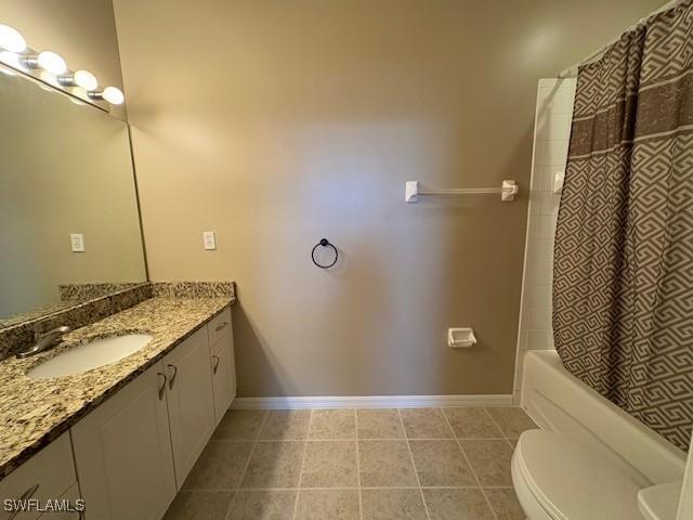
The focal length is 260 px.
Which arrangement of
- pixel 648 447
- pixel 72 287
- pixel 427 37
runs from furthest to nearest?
pixel 427 37 → pixel 72 287 → pixel 648 447

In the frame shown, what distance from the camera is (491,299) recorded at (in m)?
1.75

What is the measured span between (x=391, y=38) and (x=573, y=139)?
3.76 feet

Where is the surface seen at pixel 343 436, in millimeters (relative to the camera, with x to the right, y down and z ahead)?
(-17, 1075, 1600)

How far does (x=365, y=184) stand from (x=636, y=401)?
1.61m

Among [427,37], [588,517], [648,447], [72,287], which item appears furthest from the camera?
[427,37]

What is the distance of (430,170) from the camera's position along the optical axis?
1635mm

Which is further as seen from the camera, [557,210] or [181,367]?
[557,210]

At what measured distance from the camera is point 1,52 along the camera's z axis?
1.06 meters

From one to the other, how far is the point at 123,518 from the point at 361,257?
1471 mm

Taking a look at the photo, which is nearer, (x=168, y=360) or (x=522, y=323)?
(x=168, y=360)

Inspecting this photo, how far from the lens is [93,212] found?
141 cm

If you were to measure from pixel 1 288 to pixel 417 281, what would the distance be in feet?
6.48

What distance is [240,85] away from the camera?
1.57m

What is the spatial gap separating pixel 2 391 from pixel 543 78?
277cm

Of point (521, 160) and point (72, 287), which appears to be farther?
point (521, 160)

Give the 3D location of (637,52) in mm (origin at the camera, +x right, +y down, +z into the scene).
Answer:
(1203, -858, 1083)

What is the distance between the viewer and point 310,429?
1653mm

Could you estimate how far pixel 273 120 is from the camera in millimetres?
1596

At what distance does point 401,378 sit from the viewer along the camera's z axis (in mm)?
1822

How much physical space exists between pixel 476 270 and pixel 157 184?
212cm

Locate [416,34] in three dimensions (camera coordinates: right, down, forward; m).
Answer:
(0.41, -1.31, 1.52)

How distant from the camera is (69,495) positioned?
0.69 meters
